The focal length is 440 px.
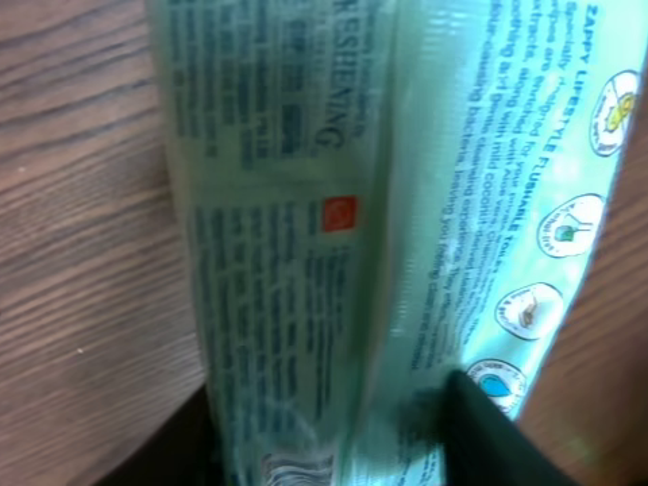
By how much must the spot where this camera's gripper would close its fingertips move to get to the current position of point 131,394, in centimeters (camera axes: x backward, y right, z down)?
(-8.9, -8.1, 3.0)

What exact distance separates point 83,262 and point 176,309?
0.126ft

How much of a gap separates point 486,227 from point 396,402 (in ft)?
0.112

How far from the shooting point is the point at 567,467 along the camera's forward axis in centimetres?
26.4

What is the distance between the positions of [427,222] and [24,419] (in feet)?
0.625

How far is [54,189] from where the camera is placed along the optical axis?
0.152 metres

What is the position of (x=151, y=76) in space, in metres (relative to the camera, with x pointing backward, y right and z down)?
(-0.147, -0.058, -0.056)

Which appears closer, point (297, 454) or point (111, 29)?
point (297, 454)

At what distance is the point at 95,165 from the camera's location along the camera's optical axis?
0.152m

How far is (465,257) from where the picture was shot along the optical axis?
0.073 meters

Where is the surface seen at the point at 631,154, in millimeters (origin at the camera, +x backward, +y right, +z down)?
(-199, 141, -41)

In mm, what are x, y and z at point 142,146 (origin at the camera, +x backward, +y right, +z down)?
(-153, -63, -34)

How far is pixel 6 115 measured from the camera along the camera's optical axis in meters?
0.141

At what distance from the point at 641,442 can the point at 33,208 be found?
0.353 m

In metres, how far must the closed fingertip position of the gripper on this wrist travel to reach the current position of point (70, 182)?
0.118

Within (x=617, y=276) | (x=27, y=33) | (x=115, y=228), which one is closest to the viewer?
(x=27, y=33)

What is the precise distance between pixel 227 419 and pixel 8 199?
128 mm

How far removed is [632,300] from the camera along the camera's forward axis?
0.229m

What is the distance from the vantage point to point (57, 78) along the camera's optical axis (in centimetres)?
14.1

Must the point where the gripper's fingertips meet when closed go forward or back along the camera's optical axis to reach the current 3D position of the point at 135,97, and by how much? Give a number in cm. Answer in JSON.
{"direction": "forward", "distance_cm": 5.3}

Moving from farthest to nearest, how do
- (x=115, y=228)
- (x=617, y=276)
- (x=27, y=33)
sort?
(x=617, y=276), (x=115, y=228), (x=27, y=33)

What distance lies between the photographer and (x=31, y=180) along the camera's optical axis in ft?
0.490

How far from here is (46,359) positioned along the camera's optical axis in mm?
171

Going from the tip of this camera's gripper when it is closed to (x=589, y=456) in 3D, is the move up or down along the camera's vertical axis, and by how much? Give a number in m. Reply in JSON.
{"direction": "down", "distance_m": 0.098}

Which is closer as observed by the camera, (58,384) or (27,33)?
(27,33)

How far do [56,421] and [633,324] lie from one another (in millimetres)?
287
